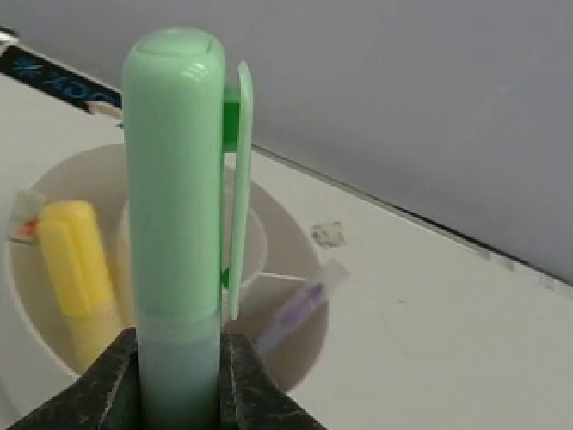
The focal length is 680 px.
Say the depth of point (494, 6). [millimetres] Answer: Approx. 454 millimetres
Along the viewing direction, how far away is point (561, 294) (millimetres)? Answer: Approx. 568 millimetres
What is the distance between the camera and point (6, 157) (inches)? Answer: Approx. 16 inches
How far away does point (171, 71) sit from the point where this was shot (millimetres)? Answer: Approx. 89 millimetres
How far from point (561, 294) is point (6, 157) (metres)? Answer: Approx. 0.44 metres
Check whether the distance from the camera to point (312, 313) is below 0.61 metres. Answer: Yes
